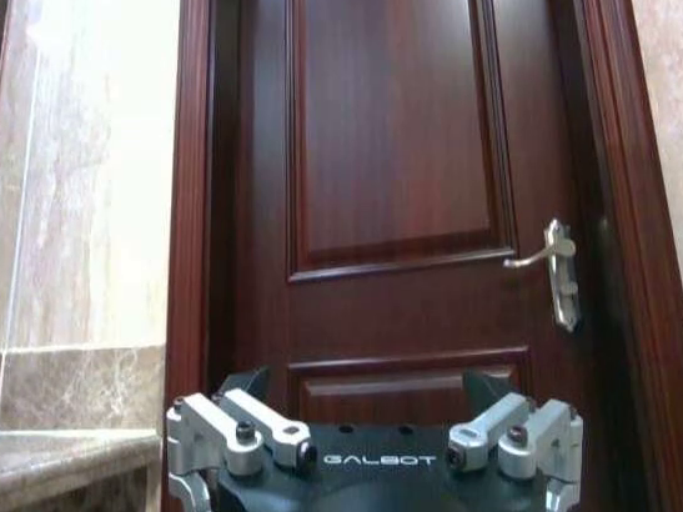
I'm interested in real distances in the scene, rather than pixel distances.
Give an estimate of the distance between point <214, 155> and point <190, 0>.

0.275m.

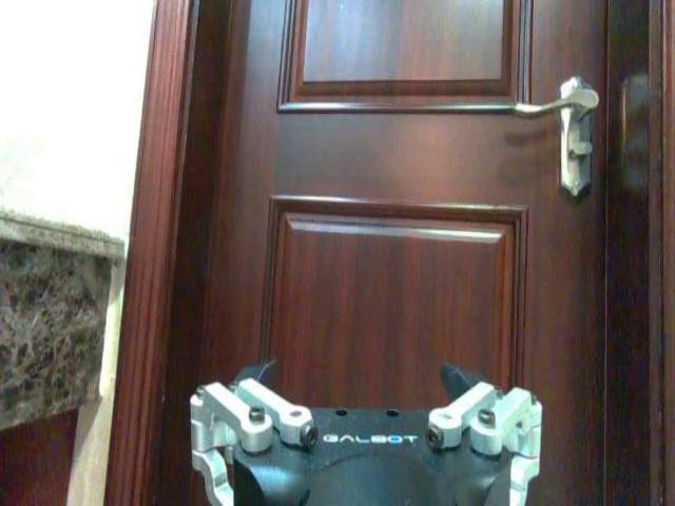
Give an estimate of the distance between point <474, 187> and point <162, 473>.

0.623m.

